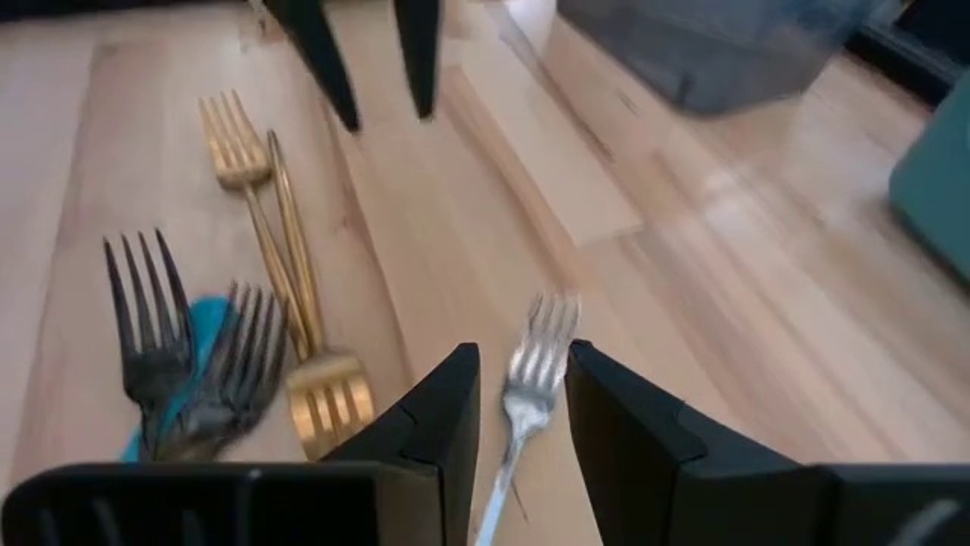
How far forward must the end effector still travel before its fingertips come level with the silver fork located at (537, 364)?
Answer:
7.9 centimeters
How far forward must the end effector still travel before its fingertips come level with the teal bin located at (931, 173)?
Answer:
14.6 centimeters
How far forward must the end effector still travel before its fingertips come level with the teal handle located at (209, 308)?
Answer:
9.0 centimeters
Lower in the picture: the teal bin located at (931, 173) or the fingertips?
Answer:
the fingertips
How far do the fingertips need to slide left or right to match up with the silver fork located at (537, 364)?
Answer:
right by 1.1 centimeters
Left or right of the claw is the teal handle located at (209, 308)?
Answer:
left
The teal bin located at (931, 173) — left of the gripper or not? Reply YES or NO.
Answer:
NO
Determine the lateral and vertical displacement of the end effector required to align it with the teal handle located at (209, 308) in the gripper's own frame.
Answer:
left by 12.5 centimeters; down by 2.9 centimeters
